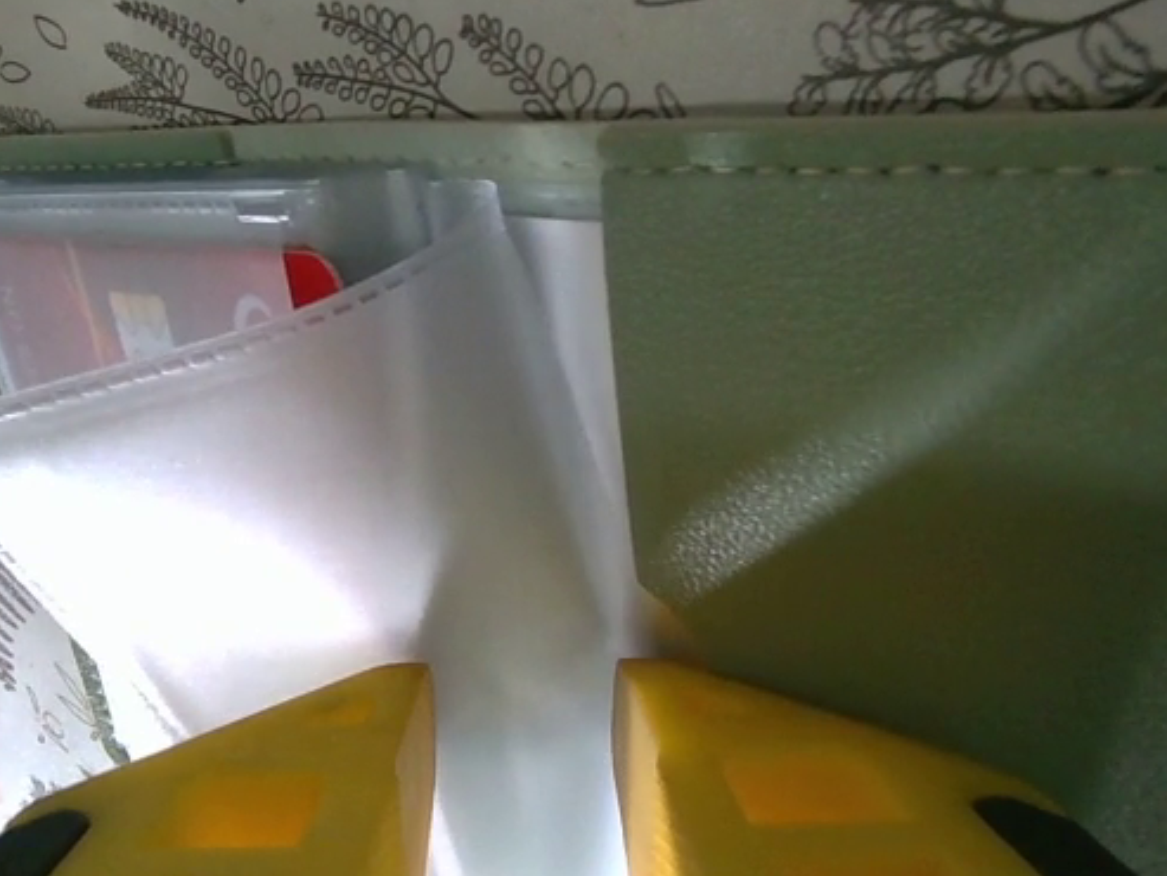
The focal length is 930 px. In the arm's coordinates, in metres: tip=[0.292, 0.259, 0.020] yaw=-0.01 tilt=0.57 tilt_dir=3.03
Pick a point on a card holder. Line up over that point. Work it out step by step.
Card holder: at (323, 496)
Spot straight below the gripper: (527, 706)
Error right in the image ≈ -0.016 m
Error up in the image ≈ 0.024 m
Image right, in the arm's axes = (cos(yaw), sin(yaw)) = (cos(-0.01), sin(-0.01)) = (1.000, -0.010)
Image up, in the arm's axes = (-sin(yaw), cos(yaw)) = (0.010, 1.000)
Move = error right × image right + error up × image up = -0.016 × (1.000, -0.010) + 0.024 × (0.010, 1.000) = (-0.016, 0.024) m
New position = tip + move = (0.292, 0.259) + (-0.016, 0.024) = (0.276, 0.283) m
Distance to move = √((-0.016)² + 0.024²) = 0.029 m
Already lined up (within 0.02 m)? 0.029 ≥ 0.02, so no
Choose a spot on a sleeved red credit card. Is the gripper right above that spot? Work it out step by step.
Sleeved red credit card: at (69, 306)
Spot straight below the gripper: (527, 706)
Error right in the image ≈ -0.055 m
Error up in the image ≈ 0.035 m
Image right, in the arm's axes = (cos(yaw), sin(yaw)) = (cos(-0.01), sin(-0.01)) = (1.000, -0.010)
Image up, in the arm's axes = (-sin(yaw), cos(yaw)) = (0.010, 1.000)
Move = error right × image right + error up × image up = -0.055 × (1.000, -0.010) + 0.035 × (0.010, 1.000) = (-0.055, 0.036) m
New position = tip + move = (0.292, 0.259) + (-0.055, 0.036) = (0.237, 0.295) m
Distance to move = √((-0.055)² + 0.036²) = 0.066 m
Lined up (within 0.02 m)? 0.066 ≥ 0.02, so no
